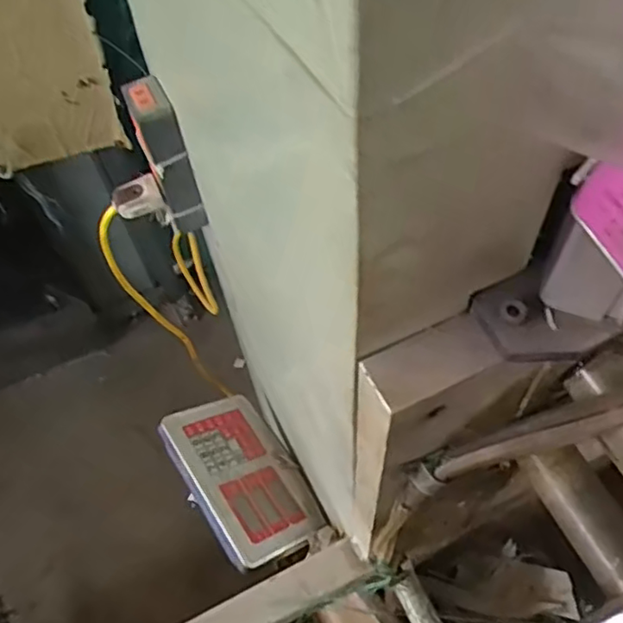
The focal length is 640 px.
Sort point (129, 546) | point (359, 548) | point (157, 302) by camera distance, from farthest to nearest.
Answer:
point (157, 302) → point (129, 546) → point (359, 548)

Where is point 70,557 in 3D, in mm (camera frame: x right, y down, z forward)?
(-494, 504, 1311)

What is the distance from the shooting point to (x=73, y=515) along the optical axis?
4.356ft

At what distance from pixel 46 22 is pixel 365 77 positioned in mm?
1059

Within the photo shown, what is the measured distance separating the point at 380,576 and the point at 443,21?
0.580 m

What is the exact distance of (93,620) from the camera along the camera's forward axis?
4.032 ft

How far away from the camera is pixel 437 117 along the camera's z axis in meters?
0.193

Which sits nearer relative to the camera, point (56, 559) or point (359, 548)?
point (359, 548)

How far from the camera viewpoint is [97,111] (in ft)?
3.614

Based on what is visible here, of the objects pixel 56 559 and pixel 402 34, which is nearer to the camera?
pixel 402 34

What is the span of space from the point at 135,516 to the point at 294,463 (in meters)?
0.566

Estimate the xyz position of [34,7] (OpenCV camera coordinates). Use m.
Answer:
(-0.439, -0.483, 1.016)

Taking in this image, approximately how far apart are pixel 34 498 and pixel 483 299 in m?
1.512

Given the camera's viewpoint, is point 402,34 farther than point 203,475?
No

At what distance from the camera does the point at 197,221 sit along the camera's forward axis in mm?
658

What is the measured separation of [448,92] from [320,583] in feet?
1.818

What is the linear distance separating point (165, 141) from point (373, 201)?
39.2 centimetres

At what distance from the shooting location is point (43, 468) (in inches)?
60.55

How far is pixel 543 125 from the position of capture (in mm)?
198

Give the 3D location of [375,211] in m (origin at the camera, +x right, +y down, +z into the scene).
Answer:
(0.022, -0.034, 0.218)

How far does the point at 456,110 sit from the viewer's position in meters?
0.193

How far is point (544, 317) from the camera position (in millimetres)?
301

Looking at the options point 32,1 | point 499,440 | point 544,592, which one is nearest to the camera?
point 499,440
